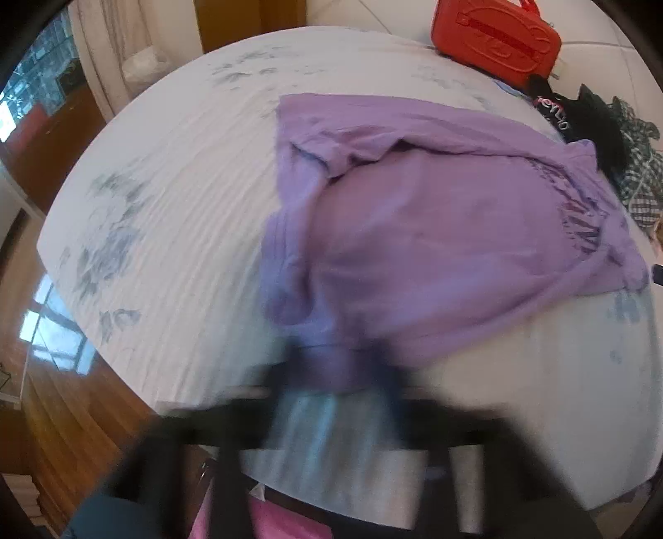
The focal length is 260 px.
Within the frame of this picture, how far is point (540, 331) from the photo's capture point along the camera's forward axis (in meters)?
0.134

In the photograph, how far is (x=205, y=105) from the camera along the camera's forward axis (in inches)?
9.00

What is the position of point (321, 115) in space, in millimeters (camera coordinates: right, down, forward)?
(-8, -153, 203)

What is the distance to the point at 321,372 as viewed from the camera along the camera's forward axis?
120 mm

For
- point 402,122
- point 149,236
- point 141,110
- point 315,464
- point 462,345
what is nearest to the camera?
point 315,464

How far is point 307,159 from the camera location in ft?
0.576

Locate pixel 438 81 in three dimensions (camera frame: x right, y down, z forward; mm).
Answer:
(169, -310, 283)

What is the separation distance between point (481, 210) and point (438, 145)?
0.068 m

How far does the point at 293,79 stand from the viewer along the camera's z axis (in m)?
0.252

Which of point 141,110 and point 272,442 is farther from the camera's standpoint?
point 141,110

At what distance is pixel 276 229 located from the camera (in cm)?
14.9

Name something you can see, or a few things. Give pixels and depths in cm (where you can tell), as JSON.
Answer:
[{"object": "purple T-shirt", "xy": [435, 224], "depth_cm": 15.8}, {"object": "white floral bed sheet", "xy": [174, 174], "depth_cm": 17.7}, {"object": "red case", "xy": [493, 42]}]

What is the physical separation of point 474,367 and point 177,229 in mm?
211

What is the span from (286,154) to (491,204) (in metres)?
0.168

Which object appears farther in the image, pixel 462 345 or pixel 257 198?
pixel 257 198

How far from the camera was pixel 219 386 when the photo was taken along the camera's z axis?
0.118m

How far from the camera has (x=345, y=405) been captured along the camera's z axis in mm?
117

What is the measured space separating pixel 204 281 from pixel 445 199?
17.2 cm
